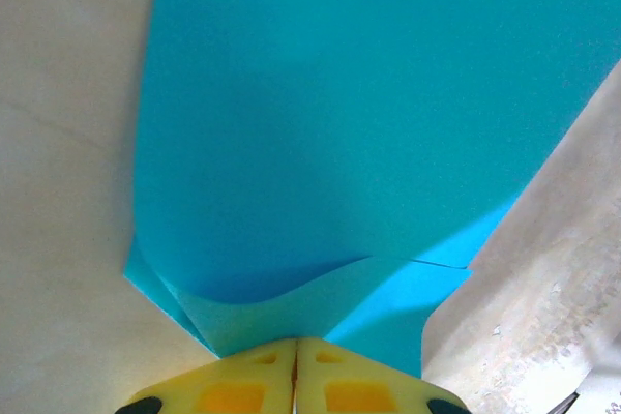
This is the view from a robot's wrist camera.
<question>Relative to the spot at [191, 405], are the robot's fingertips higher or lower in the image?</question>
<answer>higher</answer>
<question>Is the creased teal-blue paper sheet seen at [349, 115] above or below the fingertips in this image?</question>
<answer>above</answer>
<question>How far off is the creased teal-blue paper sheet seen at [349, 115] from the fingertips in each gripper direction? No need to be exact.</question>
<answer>right 1 centimetre, up 6 centimetres, forward 0 centimetres</answer>
